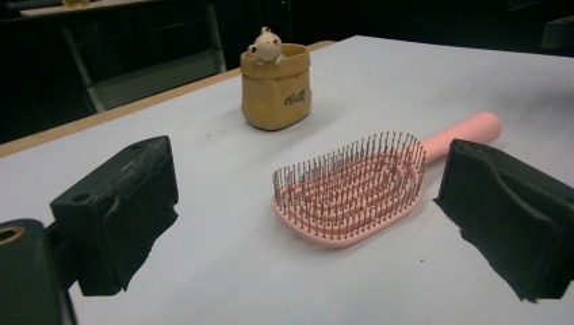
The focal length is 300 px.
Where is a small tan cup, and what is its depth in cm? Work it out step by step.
Location: (275, 102)
Edges: (243, 87), (309, 85)
Size in pixels = √((309 − 243)² + (87 − 85)²) = 66 px
Actual size ≈ 7.4 cm
Depth = focal length × actual size / size in pixels = 300 × 7.4 / 66 = 33.6 cm
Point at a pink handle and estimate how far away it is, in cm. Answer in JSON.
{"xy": [479, 129], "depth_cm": 26.4}
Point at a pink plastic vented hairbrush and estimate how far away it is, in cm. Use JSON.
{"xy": [347, 192], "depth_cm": 21.7}
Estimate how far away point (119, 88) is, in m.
1.51
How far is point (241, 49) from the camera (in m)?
1.78
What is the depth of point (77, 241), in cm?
6.2
